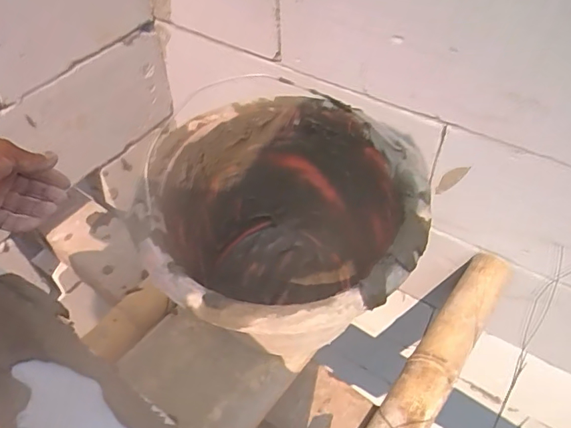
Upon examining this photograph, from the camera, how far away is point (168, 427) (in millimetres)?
334

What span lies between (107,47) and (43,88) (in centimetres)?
13.4

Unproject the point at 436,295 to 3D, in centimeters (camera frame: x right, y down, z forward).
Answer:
(27.8, 15.1, 91.5)

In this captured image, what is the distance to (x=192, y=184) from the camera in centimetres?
56.1

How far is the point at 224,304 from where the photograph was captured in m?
0.404

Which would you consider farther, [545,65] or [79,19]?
[79,19]

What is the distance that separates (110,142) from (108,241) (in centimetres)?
17.7

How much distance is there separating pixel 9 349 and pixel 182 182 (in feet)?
0.775

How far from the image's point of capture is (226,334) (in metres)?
0.590

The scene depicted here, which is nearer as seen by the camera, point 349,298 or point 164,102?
point 349,298

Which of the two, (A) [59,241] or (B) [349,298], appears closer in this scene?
(B) [349,298]

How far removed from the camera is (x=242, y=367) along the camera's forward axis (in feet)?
1.862

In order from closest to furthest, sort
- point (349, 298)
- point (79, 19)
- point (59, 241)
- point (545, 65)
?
point (349, 298) < point (545, 65) < point (79, 19) < point (59, 241)

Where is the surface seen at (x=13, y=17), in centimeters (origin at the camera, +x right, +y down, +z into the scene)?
(-37.0, -26.8, 67.6)

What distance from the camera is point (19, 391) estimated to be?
35.1 cm

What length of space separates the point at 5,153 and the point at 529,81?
0.572m

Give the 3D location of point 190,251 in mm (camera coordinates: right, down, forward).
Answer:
(-107, 42, 559)

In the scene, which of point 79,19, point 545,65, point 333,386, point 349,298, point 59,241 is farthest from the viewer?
point 59,241

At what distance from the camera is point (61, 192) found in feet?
1.942

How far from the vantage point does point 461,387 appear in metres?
1.032

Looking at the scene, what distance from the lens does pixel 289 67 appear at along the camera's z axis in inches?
30.35

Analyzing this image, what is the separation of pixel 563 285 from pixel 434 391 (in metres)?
0.267

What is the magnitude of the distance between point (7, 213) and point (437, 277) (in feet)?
2.194
